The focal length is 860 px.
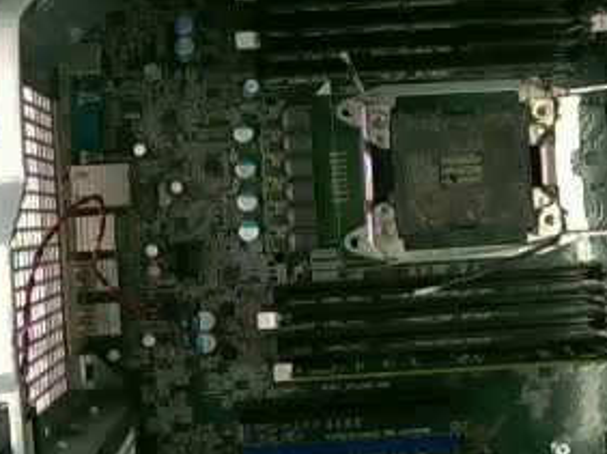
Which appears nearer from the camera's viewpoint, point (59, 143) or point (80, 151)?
point (59, 143)

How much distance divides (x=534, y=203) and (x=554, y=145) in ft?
0.084

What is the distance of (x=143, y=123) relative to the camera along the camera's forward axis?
0.359m

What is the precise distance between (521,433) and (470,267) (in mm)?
74

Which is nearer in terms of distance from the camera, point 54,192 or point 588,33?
point 54,192

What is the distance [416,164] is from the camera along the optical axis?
36.3 cm

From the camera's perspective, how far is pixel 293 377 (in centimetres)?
35.4

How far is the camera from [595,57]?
14.52 inches

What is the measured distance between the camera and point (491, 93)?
365 mm

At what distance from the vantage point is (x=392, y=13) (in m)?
0.362

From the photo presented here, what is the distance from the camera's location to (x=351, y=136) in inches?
14.26

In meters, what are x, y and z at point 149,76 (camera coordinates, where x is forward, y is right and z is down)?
(0.358, -0.065, -0.064)

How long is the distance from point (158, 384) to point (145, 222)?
0.068 m

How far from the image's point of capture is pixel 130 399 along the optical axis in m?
0.353

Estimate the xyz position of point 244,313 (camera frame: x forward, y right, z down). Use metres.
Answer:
(0.362, -0.025, 0.036)

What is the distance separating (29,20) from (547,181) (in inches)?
8.81
